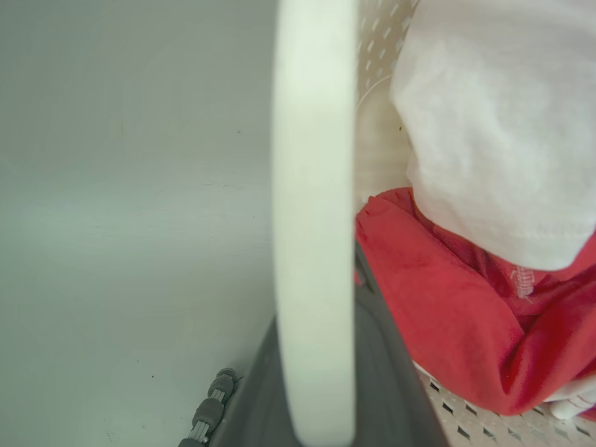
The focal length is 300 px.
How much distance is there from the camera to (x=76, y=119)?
394 mm

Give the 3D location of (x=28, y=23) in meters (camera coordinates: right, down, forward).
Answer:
(-0.335, -0.248, 0.396)

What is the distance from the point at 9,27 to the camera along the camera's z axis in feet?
1.299

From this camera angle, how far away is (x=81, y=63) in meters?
0.396

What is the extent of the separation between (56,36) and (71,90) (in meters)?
0.072

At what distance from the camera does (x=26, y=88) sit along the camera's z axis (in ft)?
1.300

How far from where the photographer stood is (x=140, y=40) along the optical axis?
0.394 meters

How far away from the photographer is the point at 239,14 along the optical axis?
0.391 m

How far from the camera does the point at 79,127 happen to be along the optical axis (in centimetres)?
39.3

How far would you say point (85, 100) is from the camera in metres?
0.396

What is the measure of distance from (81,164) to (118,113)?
75 mm

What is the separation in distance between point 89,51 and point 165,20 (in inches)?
3.99

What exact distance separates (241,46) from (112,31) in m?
0.159

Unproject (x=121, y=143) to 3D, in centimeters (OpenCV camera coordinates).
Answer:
(-21.0, -9.6, 38.6)

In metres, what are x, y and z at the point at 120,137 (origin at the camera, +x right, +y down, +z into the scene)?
(-0.213, -0.103, 0.388)

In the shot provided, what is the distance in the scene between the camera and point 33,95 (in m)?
0.396
